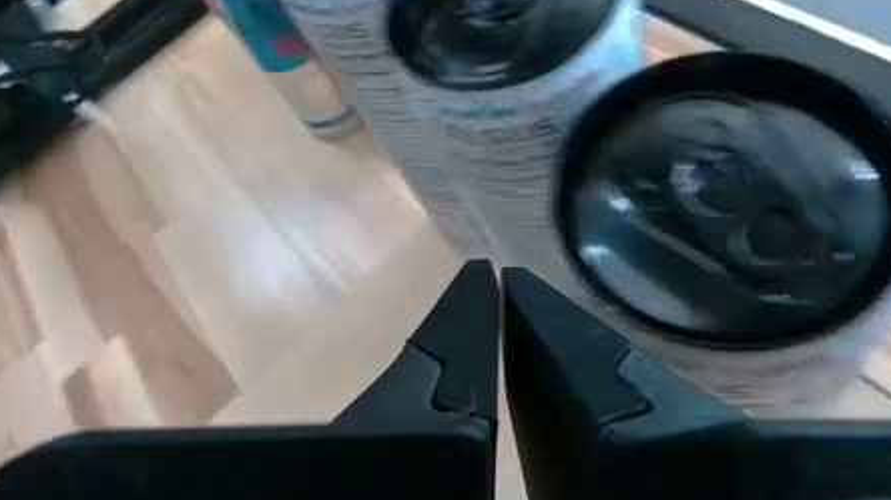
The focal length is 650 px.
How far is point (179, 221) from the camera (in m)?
0.43
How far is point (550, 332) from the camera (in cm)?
7.9
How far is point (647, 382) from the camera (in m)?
0.07
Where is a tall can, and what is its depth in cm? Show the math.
Location: (514, 15)
Edge pixels: (446, 148), (642, 42)
Apparent size = sqrt((642 - 446)^2 + (148 - 42)^2) = 223 px
Actual size: about 4.9 cm
Distance = focal length * actual size / apparent size = 650 * 4.9 / 223 = 14.3 cm
